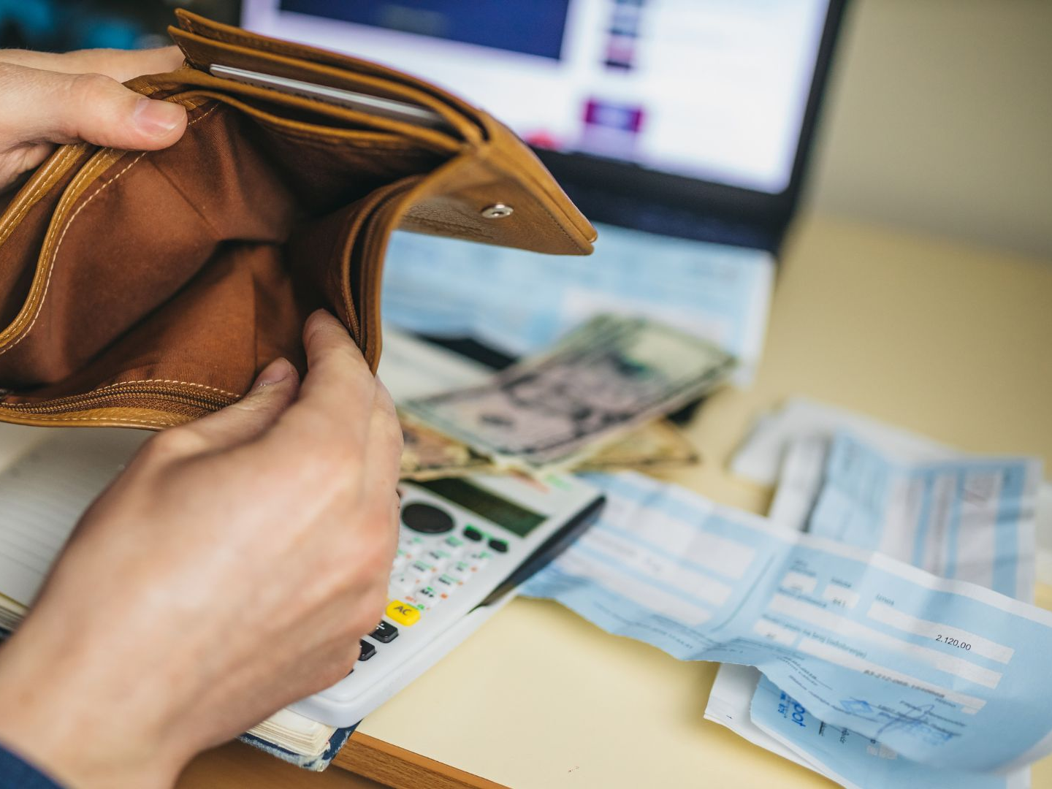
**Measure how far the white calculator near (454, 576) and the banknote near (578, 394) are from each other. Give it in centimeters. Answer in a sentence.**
Measured in 3D, the distance from the white calculator near (454, 576) to the banknote near (578, 394) is 12.1 centimetres.

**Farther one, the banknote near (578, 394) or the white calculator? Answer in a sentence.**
Of the banknote near (578, 394) and the white calculator, the one with the larger depth is the banknote.

